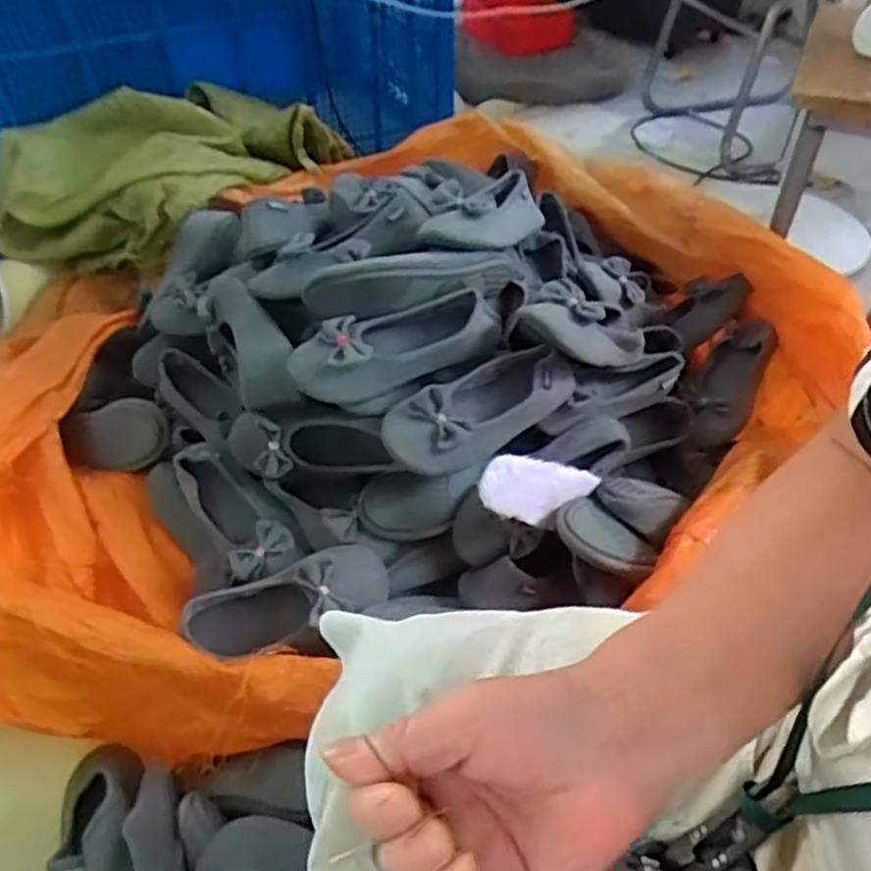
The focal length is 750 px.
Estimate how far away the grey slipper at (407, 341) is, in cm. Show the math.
Edge pixels: (290, 375), (500, 322)
True span across the line of sight ≈ 24.2 cm
Apparent span = sqrt((500 - 290)^2 + (375 - 322)^2) = 217 px
Depth = focal length * true span / apparent span = 750 * 24.2 / 217 = 83.6 cm
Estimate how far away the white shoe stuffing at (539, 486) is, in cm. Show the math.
Edge pixels: (484, 469), (588, 496)
True span across the line of sight ≈ 11.5 cm
Apparent span = sqrt((588 - 484)^2 + (496 - 469)^2) = 107 px
Depth = focal length * true span / apparent span = 750 * 11.5 / 107 = 80.6 cm
